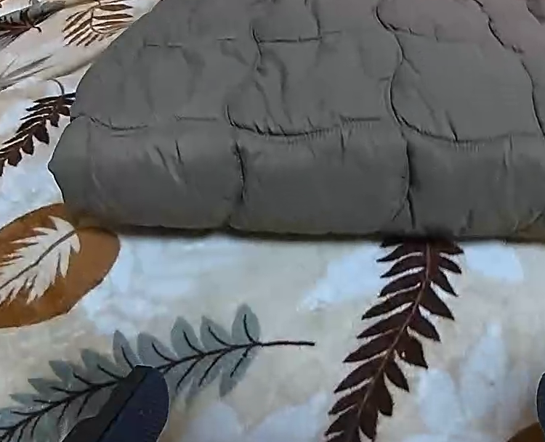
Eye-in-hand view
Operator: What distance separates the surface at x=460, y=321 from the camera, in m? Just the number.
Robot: 0.255
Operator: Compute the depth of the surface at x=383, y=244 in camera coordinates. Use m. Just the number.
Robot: 0.302
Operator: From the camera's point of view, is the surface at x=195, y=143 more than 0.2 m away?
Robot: yes
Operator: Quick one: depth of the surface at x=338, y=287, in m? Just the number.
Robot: 0.278
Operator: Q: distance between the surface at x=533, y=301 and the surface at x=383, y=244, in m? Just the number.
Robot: 0.113
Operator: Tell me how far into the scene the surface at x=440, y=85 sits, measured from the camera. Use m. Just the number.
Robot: 0.251
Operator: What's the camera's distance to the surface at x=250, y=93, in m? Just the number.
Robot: 0.261
